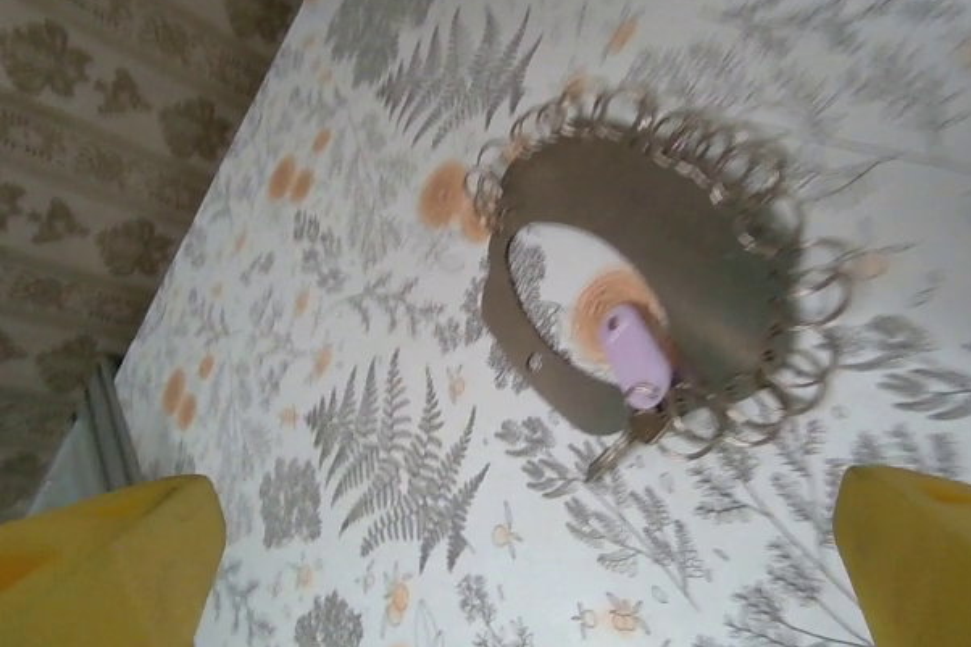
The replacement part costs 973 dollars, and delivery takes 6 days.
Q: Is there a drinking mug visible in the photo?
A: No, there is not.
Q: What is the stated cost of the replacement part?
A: The replacement part costs 973 dollars.
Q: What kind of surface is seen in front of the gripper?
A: It is a white surface printed with grey ferns, other plants and orange accents.
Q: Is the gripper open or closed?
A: The gripper is open, with its two jaws set wide apart.
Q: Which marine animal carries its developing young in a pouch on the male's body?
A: The seahorse.
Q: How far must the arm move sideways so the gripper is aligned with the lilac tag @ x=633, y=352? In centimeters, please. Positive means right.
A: 4.4
